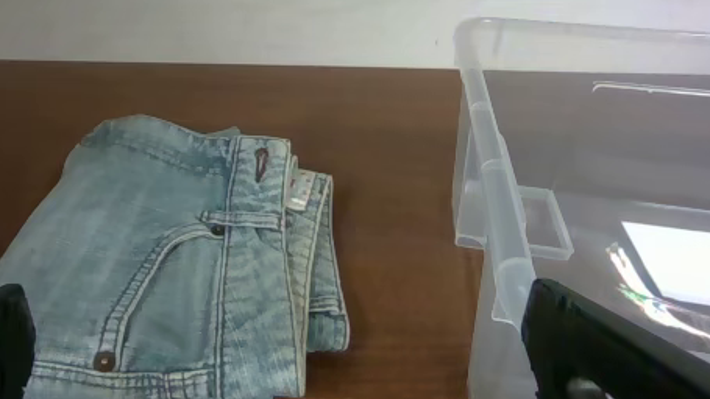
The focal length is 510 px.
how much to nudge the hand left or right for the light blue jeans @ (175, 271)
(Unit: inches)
2.4 inches left
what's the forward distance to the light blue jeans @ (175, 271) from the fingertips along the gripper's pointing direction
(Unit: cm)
roughly 15.4 centimeters
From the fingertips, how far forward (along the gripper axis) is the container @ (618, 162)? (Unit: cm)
roughly 26.4 centimeters
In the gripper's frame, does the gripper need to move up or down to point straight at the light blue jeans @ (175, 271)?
down
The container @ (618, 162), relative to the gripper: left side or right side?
right
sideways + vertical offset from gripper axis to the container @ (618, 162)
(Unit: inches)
10.1 inches right / 4.7 inches down
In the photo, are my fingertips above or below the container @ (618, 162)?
below
